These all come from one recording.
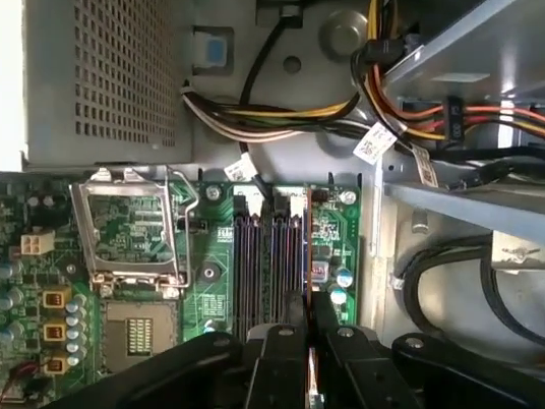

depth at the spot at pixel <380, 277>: 234 millimeters.
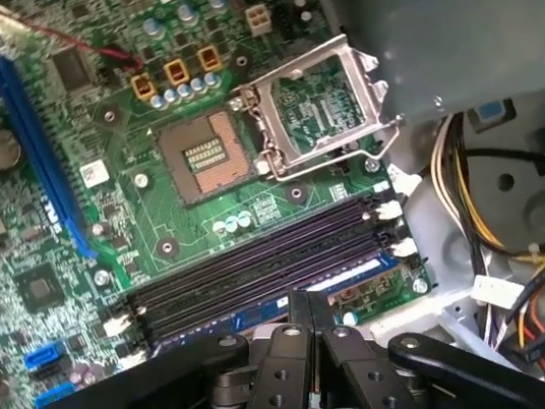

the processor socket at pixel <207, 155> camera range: 212 millimeters.
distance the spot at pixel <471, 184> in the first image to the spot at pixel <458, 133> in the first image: 60 millimeters.
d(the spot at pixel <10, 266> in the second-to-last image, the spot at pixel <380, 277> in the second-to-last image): 205 millimeters.
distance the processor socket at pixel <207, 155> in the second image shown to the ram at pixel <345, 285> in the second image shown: 96 millimeters.
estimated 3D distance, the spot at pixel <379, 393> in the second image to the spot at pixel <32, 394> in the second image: 218 millimeters.
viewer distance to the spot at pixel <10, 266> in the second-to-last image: 217 millimeters.
